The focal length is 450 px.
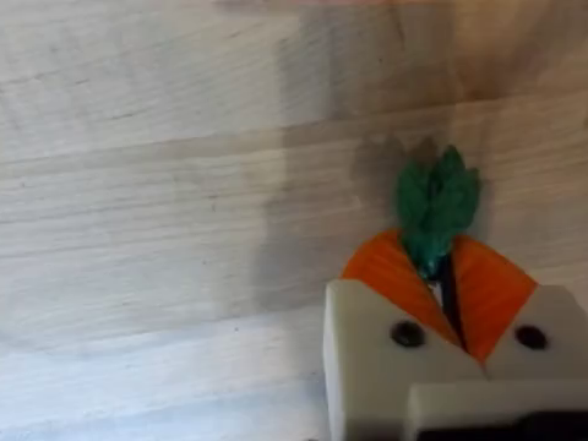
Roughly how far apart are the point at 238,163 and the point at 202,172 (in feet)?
0.049

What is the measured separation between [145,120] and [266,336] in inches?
4.68

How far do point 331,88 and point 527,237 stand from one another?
0.409ft

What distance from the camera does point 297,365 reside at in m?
0.239

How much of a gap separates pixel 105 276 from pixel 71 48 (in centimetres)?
9.5

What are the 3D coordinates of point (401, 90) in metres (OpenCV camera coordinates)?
(0.043, -0.053, 0.179)

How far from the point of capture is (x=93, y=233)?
19.4 cm

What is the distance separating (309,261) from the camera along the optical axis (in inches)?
8.28

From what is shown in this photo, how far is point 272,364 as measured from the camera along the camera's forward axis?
23.7cm

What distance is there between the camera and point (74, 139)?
0.577 feet

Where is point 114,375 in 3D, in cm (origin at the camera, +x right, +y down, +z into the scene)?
(-9.0, 7.8, 22.9)

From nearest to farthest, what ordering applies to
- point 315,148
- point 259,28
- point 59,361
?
point 259,28 → point 315,148 → point 59,361

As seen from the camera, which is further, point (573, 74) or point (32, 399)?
point (32, 399)

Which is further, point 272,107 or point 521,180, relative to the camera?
point 521,180

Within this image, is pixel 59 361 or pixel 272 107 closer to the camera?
pixel 272 107

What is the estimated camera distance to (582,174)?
0.204 m

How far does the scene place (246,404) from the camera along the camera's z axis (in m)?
0.248

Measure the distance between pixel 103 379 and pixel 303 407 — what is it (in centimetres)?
10.8

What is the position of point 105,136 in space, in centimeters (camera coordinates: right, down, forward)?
(-7.2, -3.2, 17.6)

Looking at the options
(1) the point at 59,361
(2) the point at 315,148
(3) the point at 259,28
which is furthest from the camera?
(1) the point at 59,361

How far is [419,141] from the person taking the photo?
0.621 feet

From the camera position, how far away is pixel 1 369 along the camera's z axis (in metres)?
0.220

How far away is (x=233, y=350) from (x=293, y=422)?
0.065m
